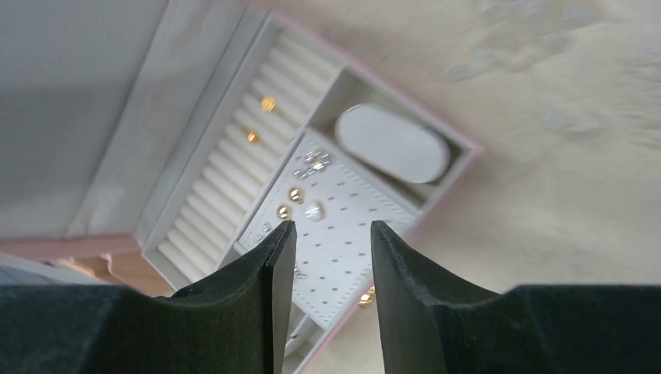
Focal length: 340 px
Tell me how far into the scene the tiny gold stud near (267, 100) sits, measured from the camera. [cm]
Answer:
Around 25.4 centimeters.
How far would the fingers have to move in a straight line to touch the white oval cushion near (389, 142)? [cm]
Answer:
Around 8.3 centimeters, I'd say.
State whether the tiny gold stud near (267, 100) appears left or right of the gripper.
Answer:
That's left.
